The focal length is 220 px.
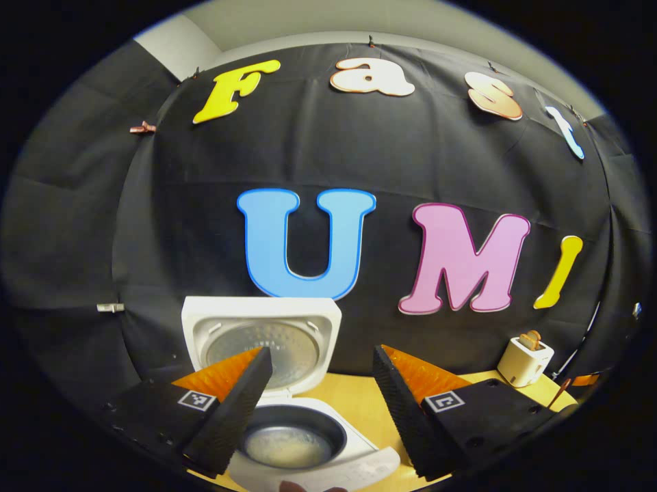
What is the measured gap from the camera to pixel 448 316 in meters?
0.489

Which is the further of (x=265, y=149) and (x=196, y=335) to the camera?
(x=265, y=149)

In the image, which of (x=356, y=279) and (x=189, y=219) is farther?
(x=189, y=219)

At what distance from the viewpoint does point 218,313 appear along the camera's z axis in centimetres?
24.2

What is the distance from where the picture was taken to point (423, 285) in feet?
1.552

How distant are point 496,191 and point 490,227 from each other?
104 millimetres

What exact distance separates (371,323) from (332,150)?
49.5 centimetres

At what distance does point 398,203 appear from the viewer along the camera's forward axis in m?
0.453

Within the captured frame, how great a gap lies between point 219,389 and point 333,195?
0.454 m

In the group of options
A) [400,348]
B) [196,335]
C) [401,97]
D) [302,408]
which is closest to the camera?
[196,335]

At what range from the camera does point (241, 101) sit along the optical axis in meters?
0.491

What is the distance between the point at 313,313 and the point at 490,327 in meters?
0.568

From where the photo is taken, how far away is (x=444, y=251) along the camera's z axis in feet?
1.466

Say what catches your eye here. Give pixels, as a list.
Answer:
- rice cooker (311, 457)

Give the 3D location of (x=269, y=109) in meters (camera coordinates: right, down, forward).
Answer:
(-0.158, -0.430, 0.481)

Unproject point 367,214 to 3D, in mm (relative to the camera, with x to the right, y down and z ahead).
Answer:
(85, -79, 469)

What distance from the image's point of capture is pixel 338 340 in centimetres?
56.6

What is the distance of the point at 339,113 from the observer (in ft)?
1.487
